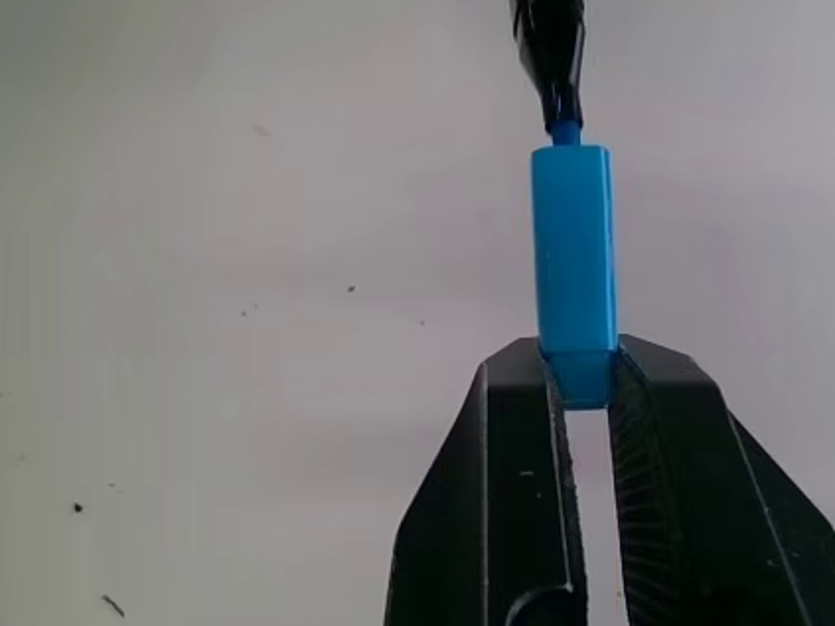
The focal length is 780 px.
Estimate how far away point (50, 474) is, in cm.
16.5
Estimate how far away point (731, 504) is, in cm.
6.7
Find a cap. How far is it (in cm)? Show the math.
Pixel: (573, 269)
Endpoints: (570, 143), (581, 407)
Span in pixels = √((581 − 570)² + (407 − 143)²) = 264 px
True span ≈ 3.5 cm
Depth = focal length × true span / span in pixels = 780 × 3.5 / 264 = 10.3 cm
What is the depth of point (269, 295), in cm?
18.9
